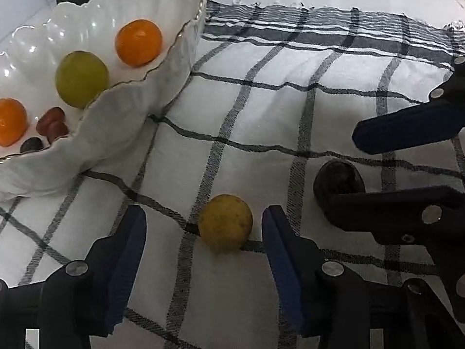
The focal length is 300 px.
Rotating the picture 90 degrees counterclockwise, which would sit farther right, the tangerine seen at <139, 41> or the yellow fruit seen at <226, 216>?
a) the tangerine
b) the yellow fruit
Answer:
b
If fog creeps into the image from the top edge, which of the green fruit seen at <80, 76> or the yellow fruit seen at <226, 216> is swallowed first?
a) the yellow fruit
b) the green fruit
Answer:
b
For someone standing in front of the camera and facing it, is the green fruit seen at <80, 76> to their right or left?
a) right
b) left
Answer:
a
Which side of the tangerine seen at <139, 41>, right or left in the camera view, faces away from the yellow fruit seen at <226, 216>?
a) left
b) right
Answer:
a
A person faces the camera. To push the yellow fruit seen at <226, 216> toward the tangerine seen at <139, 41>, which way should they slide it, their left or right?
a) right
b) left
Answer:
a
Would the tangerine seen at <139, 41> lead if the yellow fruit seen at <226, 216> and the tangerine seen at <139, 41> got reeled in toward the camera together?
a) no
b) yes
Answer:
a
